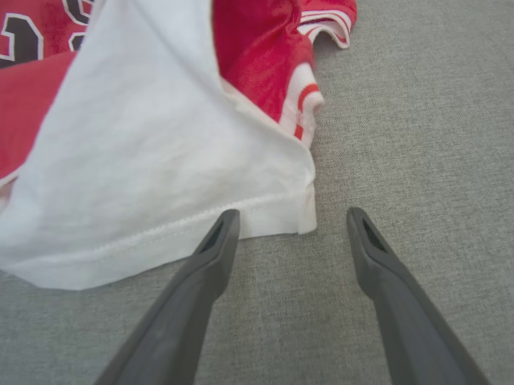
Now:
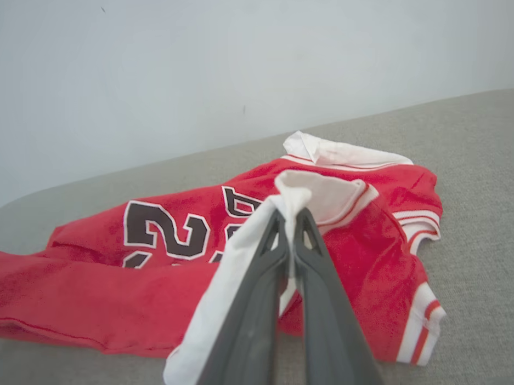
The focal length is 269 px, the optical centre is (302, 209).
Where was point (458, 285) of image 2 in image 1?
[360, 93]
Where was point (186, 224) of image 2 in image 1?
[5, 29]
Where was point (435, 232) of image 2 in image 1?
[344, 39]
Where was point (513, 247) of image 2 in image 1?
[429, 57]
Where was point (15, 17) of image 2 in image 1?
out of view
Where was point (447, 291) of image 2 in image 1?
[346, 98]
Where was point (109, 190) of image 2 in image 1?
out of view
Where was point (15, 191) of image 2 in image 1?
out of view
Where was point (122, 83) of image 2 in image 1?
out of view
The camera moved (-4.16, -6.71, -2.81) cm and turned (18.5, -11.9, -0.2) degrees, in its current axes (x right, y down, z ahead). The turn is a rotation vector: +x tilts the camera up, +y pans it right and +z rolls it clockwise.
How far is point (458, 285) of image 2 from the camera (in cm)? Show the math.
Match in image 1: (360, 93)
Lens distortion: small
Without the rotation = (360, 93) rotated by (-18.5, 11.9, 0.2) degrees = (415, 183)
Parallax in y = 183 - 285 = -102 px
Pixels from centre = 183 - 209 = -26 px
Depth = (focal length × move down - pixels from centre × move ahead) / parallax = (269 × (-6.71) - (-26) × (-2.81)) / (-102) = (-1804.99 - 73.06) / (-102) = -1878.05 / (-102) = 18.4 cm
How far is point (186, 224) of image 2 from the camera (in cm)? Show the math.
Match in image 1: (5, 29)
Lens distortion: too large to triangulate
Depth by eye ≈ 24.5 cm
